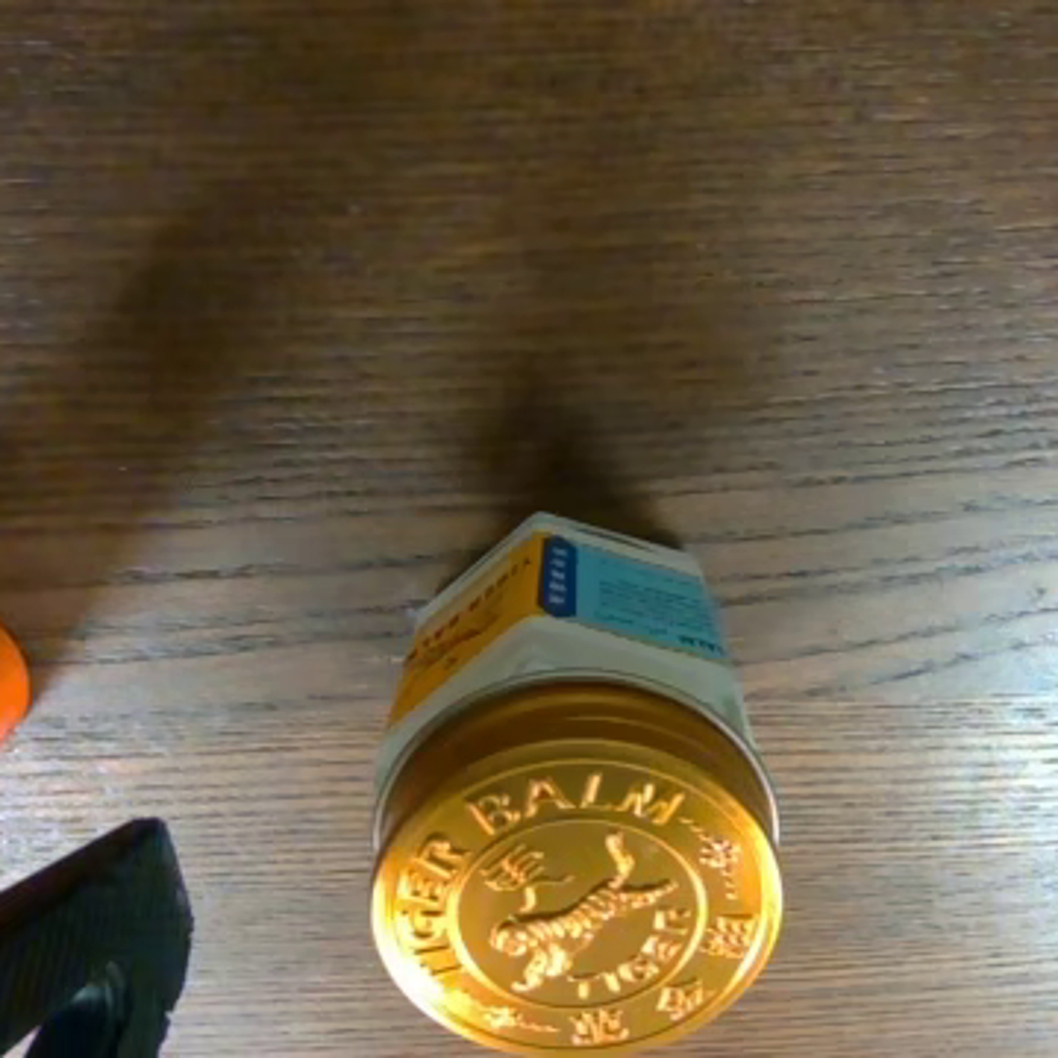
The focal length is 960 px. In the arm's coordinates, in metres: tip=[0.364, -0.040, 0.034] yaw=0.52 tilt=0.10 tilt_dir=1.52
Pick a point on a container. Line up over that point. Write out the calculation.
Container: at (574, 906)
Spot straight below the gripper: (642, 867)
Offset right in the picture ≈ -0.007 m
Offset up in the picture ≈ 0.002 m
Picture right, in the arm's axes = (cos(yaw), sin(yaw)) = (cos(0.52), sin(0.52)) = (0.868, 0.497)
Picture up, in the arm's axes = (-sin(yaw), cos(yaw)) = (-0.497, 0.868)
Move = offset right × picture right + offset up × picture up = -0.007 × (0.868, 0.497) + 0.002 × (-0.497, 0.868) = (-0.007, -0.002) m
Goal = tip + move = (0.364, -0.040) + (-0.007, -0.002) = (0.357, -0.042) m
Distance to move = √((-0.007)² + (-0.002)²) = 0.007 m
Lined up to begin with (within 0.02 m)? 0.007 < 0.02, so yes
